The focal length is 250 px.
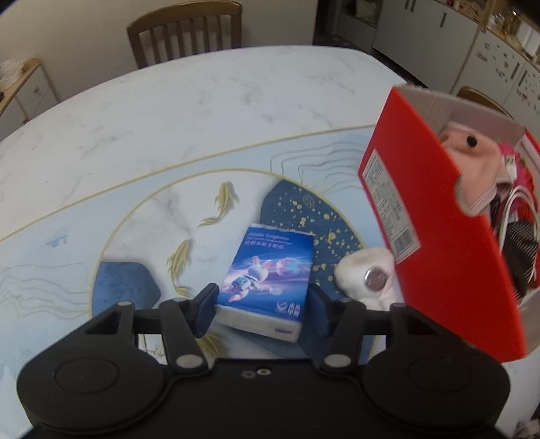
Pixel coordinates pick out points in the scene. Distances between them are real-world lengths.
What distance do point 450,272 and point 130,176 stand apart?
0.932 ft

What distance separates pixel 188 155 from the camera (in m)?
0.241

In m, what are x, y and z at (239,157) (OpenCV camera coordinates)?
(-0.027, -0.072, 0.241)

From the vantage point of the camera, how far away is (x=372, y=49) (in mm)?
1769

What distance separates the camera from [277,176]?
23.1cm

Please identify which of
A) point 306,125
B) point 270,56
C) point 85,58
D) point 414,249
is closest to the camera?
point 414,249

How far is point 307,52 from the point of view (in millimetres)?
377

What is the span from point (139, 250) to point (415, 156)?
0.221 meters

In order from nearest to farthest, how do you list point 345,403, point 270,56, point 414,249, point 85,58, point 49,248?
1. point 345,403
2. point 414,249
3. point 49,248
4. point 270,56
5. point 85,58

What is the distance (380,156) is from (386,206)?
0.041 m

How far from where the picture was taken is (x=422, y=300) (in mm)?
151

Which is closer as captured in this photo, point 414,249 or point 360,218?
point 414,249

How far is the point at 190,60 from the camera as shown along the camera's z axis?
352mm

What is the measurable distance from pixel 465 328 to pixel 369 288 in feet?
0.240

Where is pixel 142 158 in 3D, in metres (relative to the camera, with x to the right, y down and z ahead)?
(-0.132, -0.077, 0.239)

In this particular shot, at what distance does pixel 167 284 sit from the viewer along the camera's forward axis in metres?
0.179

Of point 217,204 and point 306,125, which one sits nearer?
point 217,204

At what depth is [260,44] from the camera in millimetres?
896

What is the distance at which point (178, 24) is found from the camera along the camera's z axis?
65.8cm

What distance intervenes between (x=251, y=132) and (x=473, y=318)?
0.259 metres

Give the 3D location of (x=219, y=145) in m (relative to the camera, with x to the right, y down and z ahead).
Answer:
(-0.049, -0.089, 0.249)

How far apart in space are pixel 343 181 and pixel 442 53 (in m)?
1.917

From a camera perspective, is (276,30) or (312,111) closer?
(312,111)
